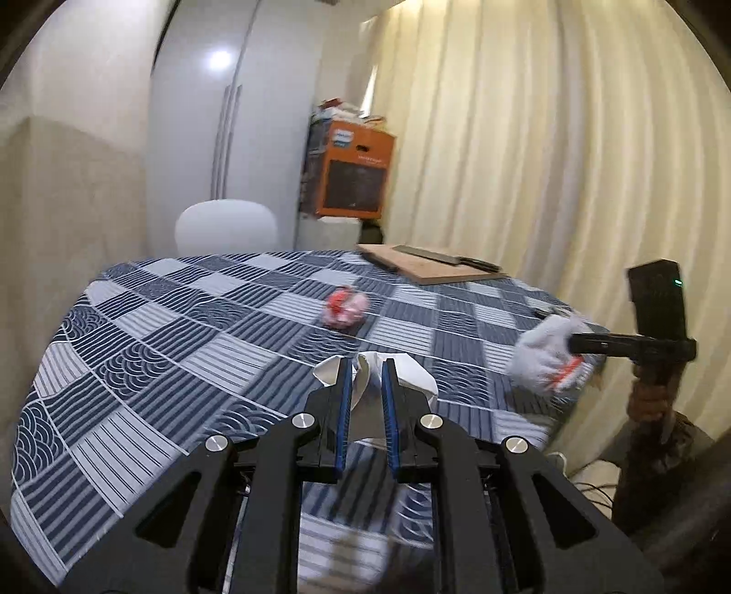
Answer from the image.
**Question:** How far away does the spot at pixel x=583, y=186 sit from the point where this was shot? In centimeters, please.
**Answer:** 74.0 centimeters

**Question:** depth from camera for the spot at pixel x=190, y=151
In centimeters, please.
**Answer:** 113.8 centimeters

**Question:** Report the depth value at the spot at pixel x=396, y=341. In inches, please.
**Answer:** 13.6 inches

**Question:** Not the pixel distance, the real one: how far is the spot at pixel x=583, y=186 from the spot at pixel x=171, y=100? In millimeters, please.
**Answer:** 1935 millimeters

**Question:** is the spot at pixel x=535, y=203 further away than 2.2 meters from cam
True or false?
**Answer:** false

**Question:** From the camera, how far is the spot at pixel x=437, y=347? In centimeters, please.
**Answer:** 34.4 centimeters

